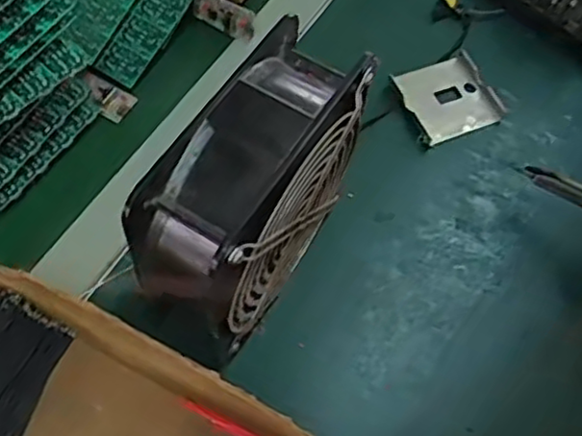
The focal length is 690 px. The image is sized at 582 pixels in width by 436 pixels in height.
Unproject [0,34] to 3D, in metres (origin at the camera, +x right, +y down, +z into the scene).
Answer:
(-0.168, -0.106, 0.392)

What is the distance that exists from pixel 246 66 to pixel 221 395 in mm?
179

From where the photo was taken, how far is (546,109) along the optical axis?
0.546 meters

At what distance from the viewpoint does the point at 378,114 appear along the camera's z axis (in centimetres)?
51.7

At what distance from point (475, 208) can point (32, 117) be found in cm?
32.1

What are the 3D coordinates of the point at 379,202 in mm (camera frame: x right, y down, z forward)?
(62, -11, 486)

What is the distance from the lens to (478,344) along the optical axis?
44.8 centimetres

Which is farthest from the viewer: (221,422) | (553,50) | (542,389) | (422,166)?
(553,50)

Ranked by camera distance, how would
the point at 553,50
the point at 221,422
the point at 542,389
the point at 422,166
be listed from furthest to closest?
the point at 553,50 → the point at 422,166 → the point at 542,389 → the point at 221,422

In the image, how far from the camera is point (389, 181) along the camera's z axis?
1.625 ft

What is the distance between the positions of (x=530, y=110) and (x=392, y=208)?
152mm

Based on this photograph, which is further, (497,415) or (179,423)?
(497,415)

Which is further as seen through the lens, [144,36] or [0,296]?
[144,36]

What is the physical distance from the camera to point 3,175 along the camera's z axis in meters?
0.458

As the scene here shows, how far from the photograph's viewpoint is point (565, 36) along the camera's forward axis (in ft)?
1.887

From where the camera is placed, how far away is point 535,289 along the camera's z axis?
1.514 feet

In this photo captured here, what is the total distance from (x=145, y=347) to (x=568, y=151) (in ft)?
1.168

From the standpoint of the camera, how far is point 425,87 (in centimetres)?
54.1

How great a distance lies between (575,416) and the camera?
43.5cm

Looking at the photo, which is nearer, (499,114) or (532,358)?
(532,358)

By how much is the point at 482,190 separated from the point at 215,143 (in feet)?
0.823

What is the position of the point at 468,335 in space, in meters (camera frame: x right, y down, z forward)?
(0.115, 0.076, 0.450)
